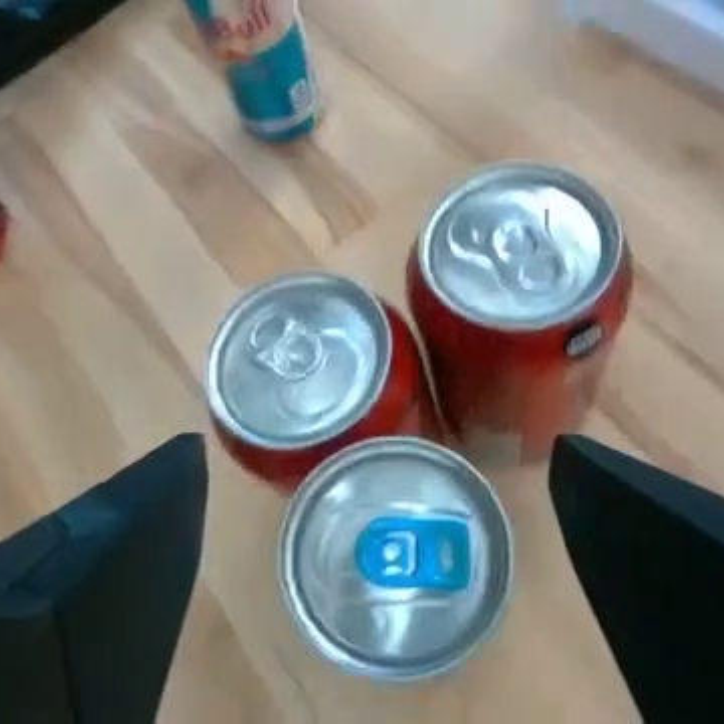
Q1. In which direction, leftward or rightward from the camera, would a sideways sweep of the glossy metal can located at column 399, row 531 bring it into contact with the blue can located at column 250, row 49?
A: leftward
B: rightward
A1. A: leftward

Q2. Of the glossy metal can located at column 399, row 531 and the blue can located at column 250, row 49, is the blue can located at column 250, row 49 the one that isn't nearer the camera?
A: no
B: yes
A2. B: yes

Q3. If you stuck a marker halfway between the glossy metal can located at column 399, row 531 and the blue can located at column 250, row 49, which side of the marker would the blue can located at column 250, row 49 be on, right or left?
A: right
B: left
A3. B: left

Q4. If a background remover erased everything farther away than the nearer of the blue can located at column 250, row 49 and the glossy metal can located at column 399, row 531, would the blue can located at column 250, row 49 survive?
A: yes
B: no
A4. B: no

